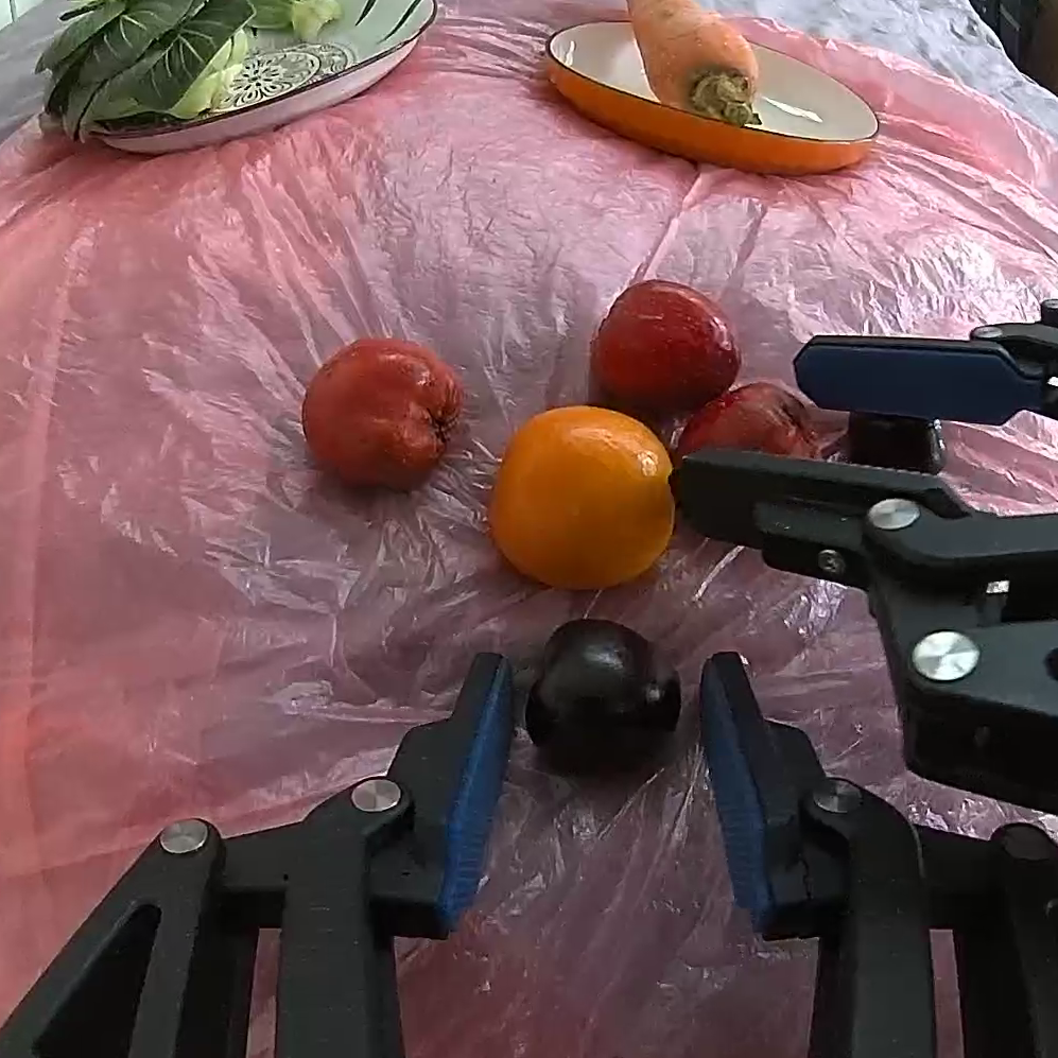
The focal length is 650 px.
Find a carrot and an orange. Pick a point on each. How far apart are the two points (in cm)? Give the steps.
Carrot: pixel (700, 68), depth ≈ 22.6 cm
Orange: pixel (583, 503), depth ≈ 12.2 cm
Offset across the image ≈ 18.7 cm
Depth offset = 22.6 - 12.2 = 10.4 cm
Distance = √(offset across the image² + depth offset²) = √(18.7² + 10.4²) = 21.4 cm
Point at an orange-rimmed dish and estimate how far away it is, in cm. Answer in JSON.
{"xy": [818, 125], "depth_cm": 27.2}
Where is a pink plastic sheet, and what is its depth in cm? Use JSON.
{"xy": [117, 613], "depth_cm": 9.9}
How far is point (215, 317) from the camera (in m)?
0.138
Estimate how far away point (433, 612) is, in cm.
11.9
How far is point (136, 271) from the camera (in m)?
0.139
